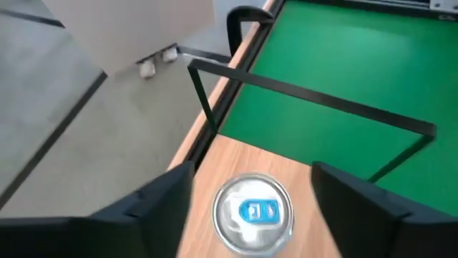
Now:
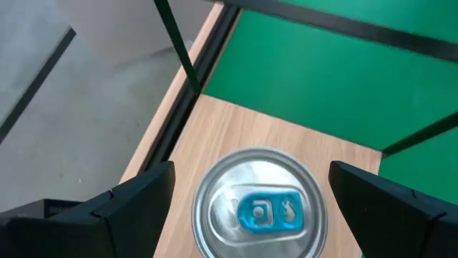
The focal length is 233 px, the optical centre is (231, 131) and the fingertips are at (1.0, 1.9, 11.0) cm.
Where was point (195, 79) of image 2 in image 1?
[213, 122]
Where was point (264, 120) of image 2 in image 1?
[266, 156]
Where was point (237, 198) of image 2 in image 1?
[239, 202]
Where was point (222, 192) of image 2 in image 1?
[230, 199]
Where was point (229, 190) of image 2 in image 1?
[236, 198]
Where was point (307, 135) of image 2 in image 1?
[301, 168]
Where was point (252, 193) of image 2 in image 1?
[248, 199]
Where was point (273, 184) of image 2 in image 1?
[262, 195]
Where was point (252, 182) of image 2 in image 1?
[249, 193]
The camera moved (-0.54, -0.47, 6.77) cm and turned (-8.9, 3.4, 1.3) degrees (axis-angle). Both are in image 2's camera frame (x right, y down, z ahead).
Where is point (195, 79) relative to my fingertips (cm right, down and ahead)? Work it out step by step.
Same point in image 1: (213, 122)
Lens distortion: small
Corrected for the turn = (213, 122) rotated by (8.9, -3.4, -1.3) degrees = (198, 86)
Parallax in y = 86 − 79 = 7 px, too small to triangulate
Estimated depth ≈ 24.2 cm
Right of the camera = (x − centre x) × depth / focal length = (195 − 231) × 24.2 / 233 = -3.7 cm
Down from the camera = (y − centre y) × depth / focal length = (79 − 131) × 24.2 / 233 = -5.4 cm
From the fingertips = (right, down, depth) − fingertips = (-3.7, -5.4, 24.2) − (1.0, 1.9, 11.0) = (-4.7, -7.3, 13.2) cm
Between the fingers? no
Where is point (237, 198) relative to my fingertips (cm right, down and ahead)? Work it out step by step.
Same point in image 1: (239, 202)
Lens distortion: small
Corrected for the turn = (239, 202) rotated by (8.9, -3.4, -1.3) degrees = (226, 164)
Parallax in y = 164 − 198 = -34 px
Pixels from centre = 164 − 131 = 33 px
Depth = (focal length × move down − pixels from centre × move ahead) / parallax = (233 × (-0.47) − 33 × 6.77) / (-34) = (-109.51 − 223.41) / (-34) = -332.92 / (-34) = 9.8 cm
Right of the camera = (x − centre x) × depth / focal length = (237 − 231) × 9.8 / 233 = 0.3 cm
Down from the camera = (y − centre y) × depth / focal length = (198 − 131) × 9.8 / 233 = 2.8 cm
From the fingertips = (right, down, depth) − fingertips = (0.3, 2.8, 9.8) − (1.0, 1.9, 11.0) = (-0.7, 0.9, -1.2) cm
Between the fingers? yes
